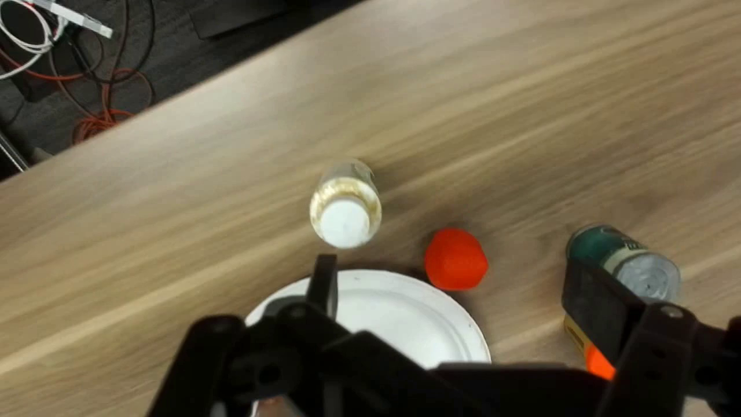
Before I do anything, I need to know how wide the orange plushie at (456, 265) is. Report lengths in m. About 0.042 m across.
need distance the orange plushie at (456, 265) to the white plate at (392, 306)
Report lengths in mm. Estimated: 77 mm.
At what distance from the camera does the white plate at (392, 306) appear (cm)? Its depth is about 34.3 cm.
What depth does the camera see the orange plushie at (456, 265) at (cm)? 29.1 cm.
